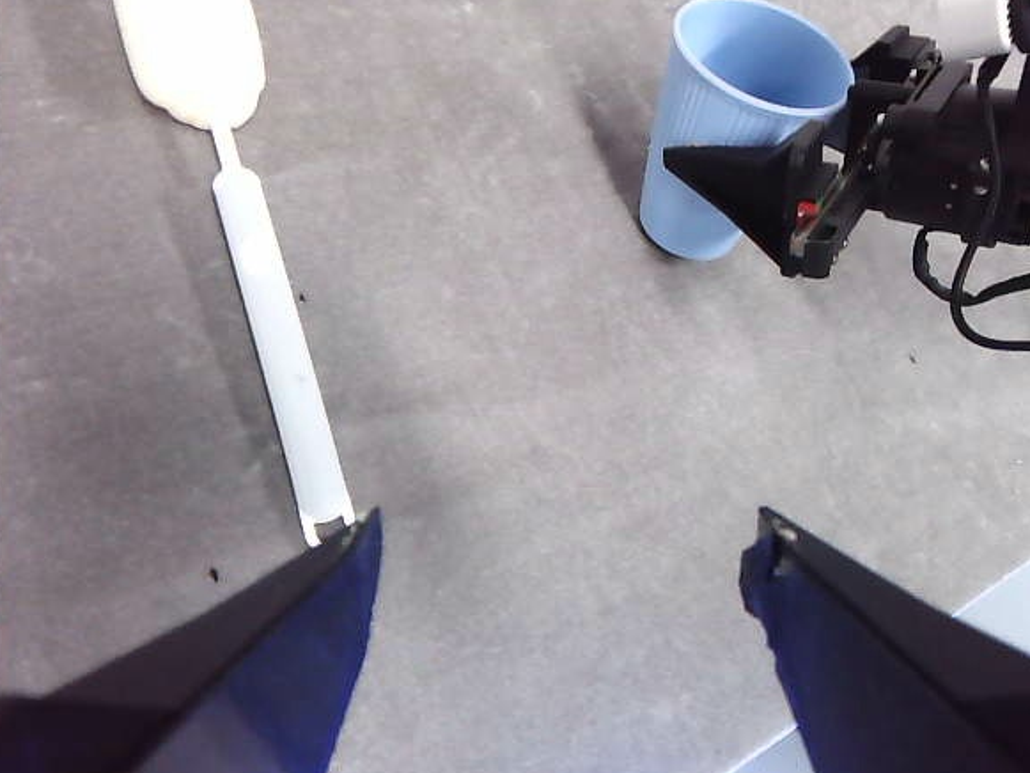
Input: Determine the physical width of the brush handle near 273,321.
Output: About 1.9 centimetres, judging by the image.
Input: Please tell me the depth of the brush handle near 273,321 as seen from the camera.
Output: About 32.6 centimetres from the camera.
